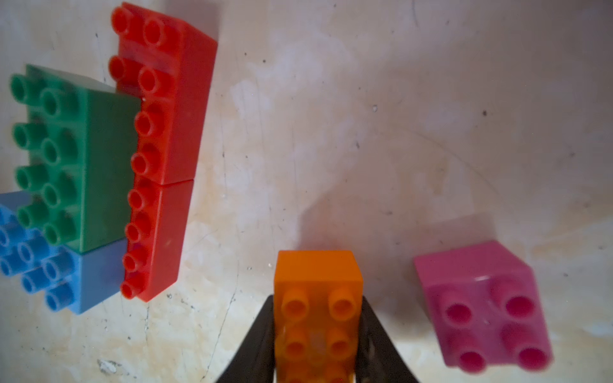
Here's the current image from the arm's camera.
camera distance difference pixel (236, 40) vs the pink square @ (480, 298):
0.03 meters
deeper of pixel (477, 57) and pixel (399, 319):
pixel (399, 319)
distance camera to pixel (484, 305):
0.07 meters
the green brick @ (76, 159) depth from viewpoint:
0.08 meters
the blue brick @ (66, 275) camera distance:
0.10 meters
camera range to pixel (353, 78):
0.09 meters
